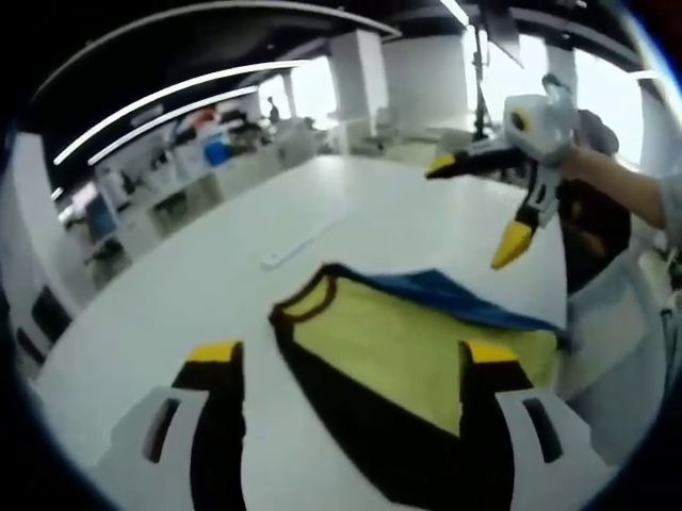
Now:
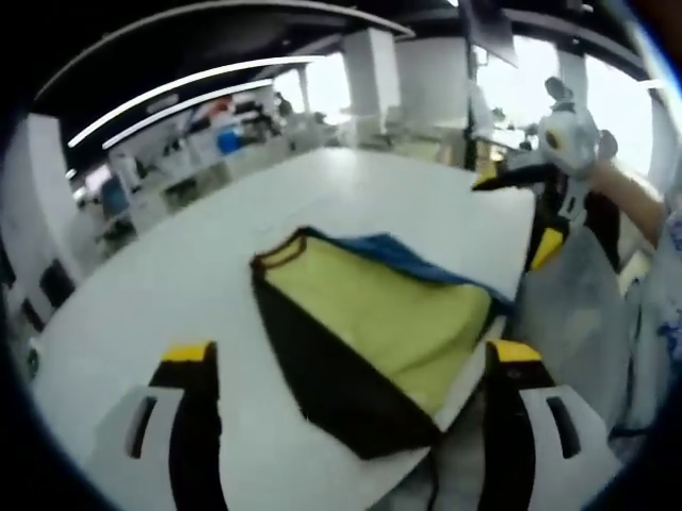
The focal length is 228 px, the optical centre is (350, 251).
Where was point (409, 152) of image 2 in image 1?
[403, 156]
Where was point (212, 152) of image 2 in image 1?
[200, 164]
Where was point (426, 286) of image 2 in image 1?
[489, 334]
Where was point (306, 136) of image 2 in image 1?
[296, 143]
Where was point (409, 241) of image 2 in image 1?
[454, 274]
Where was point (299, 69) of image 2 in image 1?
[284, 75]
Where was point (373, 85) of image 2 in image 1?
[361, 88]
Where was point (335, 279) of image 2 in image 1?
[383, 334]
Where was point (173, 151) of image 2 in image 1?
[159, 164]
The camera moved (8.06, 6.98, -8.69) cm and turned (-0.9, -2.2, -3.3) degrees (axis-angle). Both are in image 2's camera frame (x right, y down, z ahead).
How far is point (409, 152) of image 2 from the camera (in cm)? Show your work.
In image 1: (403, 156)
Lens distortion: too large to triangulate
Depth by eye ≈ 337.4 cm
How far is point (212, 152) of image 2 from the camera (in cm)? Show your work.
In image 1: (200, 164)
Lens distortion: too large to triangulate
Depth by eye ≈ 191.6 cm
